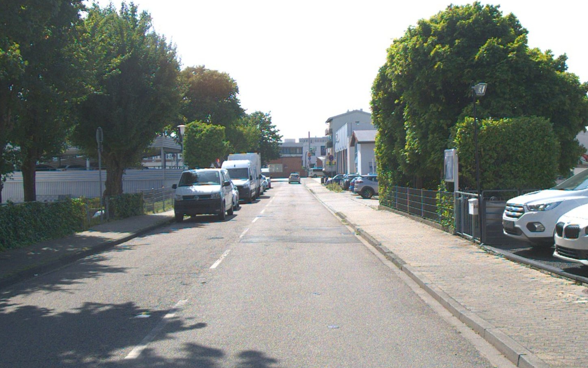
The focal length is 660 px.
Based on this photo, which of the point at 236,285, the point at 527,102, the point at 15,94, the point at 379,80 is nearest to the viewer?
the point at 236,285

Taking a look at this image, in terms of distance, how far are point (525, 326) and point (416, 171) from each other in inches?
660

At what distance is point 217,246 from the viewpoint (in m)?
15.7

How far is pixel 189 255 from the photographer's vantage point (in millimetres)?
14217

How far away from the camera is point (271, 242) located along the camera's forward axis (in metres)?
16.4

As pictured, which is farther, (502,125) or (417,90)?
(417,90)

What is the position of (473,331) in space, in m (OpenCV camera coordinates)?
(1.87, 1.46, 6.82)

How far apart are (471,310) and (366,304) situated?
1.38 meters

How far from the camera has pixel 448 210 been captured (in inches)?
674

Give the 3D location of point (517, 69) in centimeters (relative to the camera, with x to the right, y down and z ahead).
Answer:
(614, -300, 1784)

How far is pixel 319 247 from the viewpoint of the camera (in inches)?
603

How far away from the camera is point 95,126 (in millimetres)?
25160

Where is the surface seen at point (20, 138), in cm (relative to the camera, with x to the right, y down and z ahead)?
(-781, -124, 1914)

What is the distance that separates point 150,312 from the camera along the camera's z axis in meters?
8.08

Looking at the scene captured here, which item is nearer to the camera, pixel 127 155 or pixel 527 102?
pixel 527 102

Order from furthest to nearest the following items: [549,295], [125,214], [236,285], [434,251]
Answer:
[125,214] → [434,251] → [236,285] → [549,295]

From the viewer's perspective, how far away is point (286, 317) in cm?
753

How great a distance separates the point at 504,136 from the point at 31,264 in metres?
11.1

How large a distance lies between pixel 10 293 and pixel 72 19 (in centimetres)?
812

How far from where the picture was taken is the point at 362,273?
11.2m

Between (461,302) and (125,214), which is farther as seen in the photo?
(125,214)

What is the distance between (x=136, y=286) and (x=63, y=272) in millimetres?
2832

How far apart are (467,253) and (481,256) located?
40 centimetres
